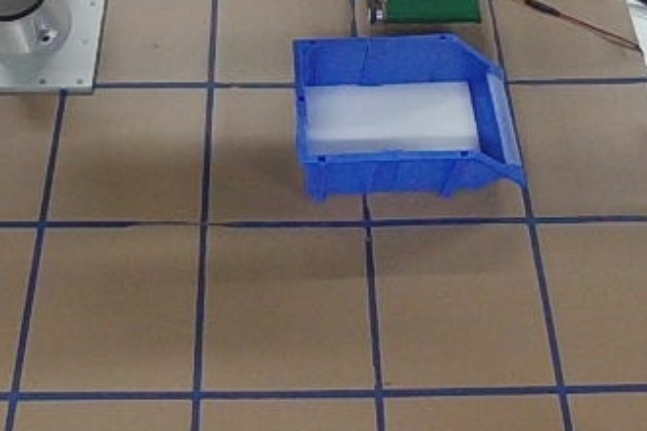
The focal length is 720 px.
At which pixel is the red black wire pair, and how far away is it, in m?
(538, 6), 1.256 m
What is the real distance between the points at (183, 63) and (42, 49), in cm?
23.2
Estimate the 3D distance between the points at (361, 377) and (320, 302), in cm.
11.2
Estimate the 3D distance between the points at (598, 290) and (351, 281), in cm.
34.2
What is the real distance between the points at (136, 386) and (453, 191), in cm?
52.5
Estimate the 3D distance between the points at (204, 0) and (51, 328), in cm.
59.4
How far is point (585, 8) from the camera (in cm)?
124.9
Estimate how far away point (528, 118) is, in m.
1.145
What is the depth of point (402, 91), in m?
1.144
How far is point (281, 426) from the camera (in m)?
0.926
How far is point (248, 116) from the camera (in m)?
1.153
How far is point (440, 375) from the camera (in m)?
0.956
